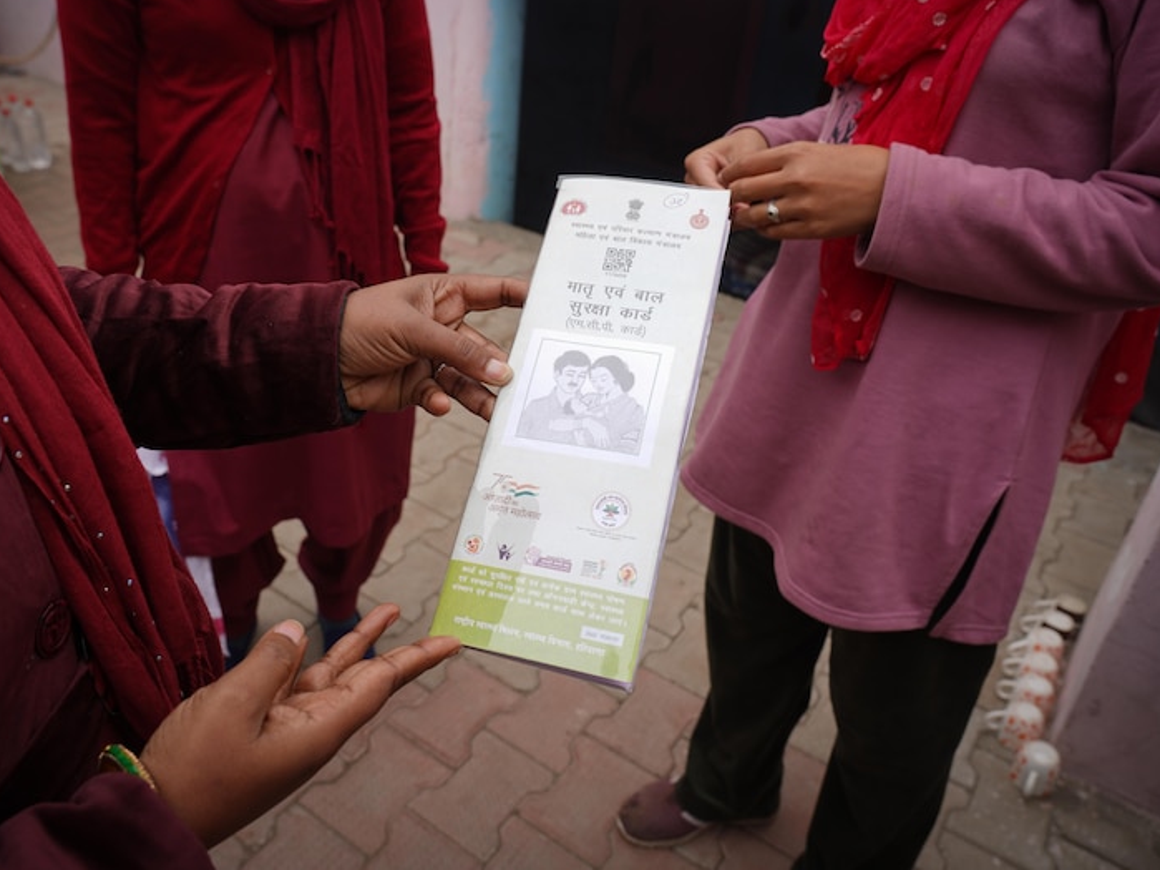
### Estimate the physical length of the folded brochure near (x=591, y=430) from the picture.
27 cm

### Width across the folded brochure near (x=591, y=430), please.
10 cm

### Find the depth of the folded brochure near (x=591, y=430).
56 cm

